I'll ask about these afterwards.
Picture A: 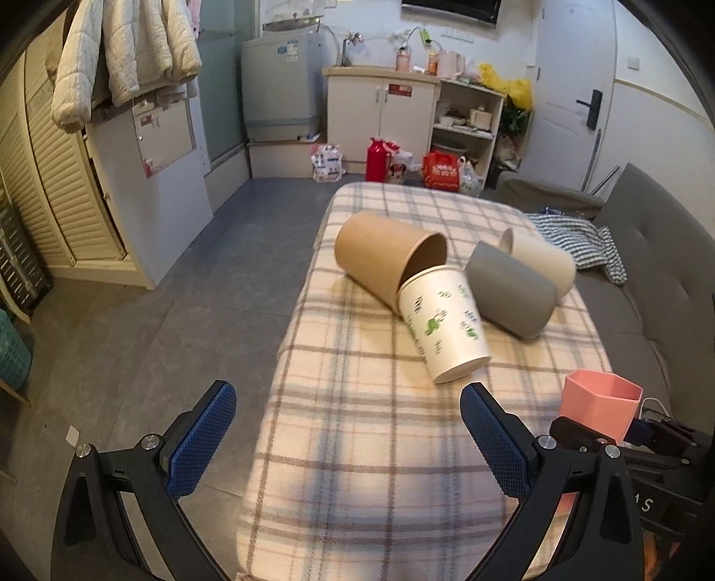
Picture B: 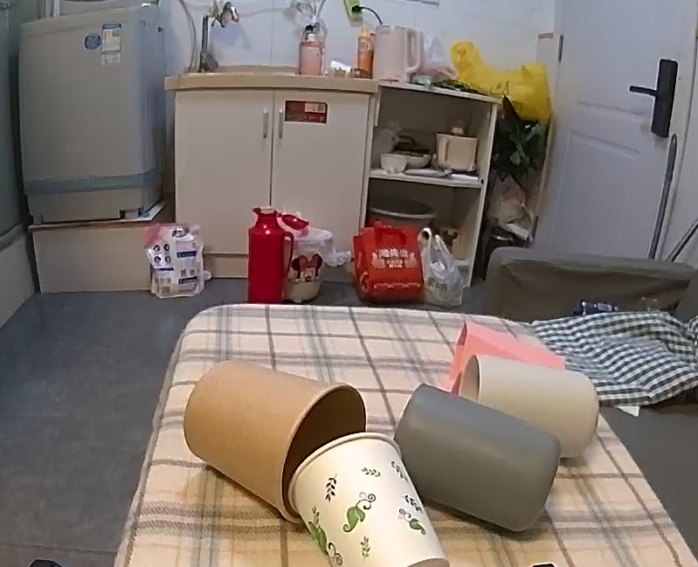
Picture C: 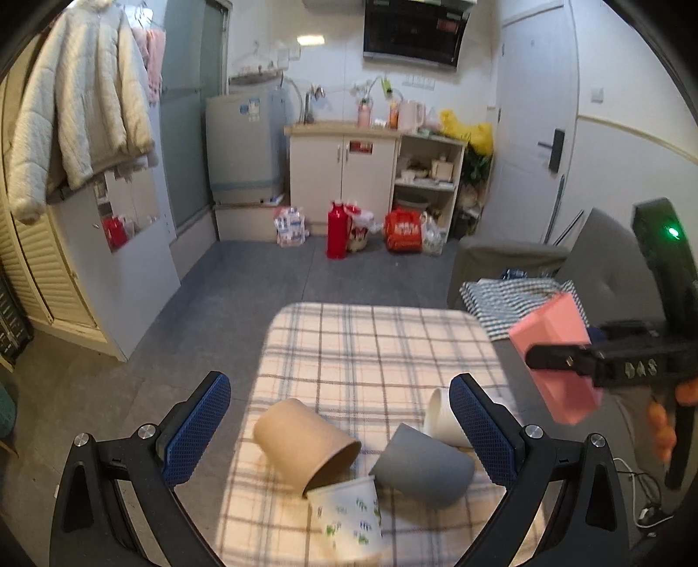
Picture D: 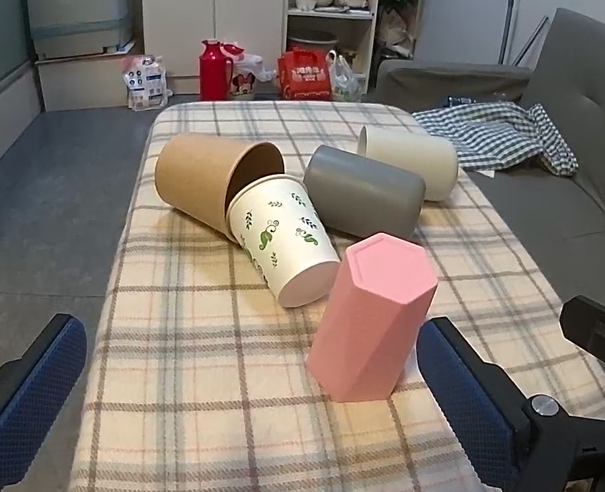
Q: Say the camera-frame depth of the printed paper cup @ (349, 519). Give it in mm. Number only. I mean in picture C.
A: 177
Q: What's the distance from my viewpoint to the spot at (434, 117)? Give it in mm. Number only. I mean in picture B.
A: 2157
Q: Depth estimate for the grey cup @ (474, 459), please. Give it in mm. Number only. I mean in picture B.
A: 299
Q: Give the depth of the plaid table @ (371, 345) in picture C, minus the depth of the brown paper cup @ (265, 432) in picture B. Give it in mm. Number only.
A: 149
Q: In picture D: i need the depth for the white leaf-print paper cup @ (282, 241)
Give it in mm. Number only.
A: 281
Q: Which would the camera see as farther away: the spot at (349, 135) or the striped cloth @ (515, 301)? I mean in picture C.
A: spot at (349, 135)
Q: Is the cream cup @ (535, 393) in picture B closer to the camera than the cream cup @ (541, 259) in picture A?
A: no
